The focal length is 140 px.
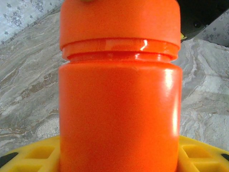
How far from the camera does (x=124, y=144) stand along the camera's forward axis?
0.05m

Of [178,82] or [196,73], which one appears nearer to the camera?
[178,82]

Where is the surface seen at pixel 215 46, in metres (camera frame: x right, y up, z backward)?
(0.375, 0.147, -0.510)

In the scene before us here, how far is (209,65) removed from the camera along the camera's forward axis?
1.477 feet

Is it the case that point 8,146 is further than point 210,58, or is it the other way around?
point 210,58

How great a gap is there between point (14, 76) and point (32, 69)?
4.9 centimetres

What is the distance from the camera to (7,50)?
17.79 inches

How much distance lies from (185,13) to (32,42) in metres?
0.51

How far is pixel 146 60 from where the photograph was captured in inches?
2.03

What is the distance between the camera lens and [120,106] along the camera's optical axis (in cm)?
4.8

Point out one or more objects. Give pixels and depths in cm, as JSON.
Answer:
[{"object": "bottle", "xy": [120, 108], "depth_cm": 4.8}]

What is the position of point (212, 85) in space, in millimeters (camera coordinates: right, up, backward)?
(288, 2, -405)

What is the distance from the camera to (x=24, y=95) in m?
0.36

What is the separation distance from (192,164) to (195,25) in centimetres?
10.2

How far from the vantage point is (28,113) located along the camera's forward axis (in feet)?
1.09

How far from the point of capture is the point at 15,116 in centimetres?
32.8

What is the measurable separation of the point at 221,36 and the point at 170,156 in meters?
0.69
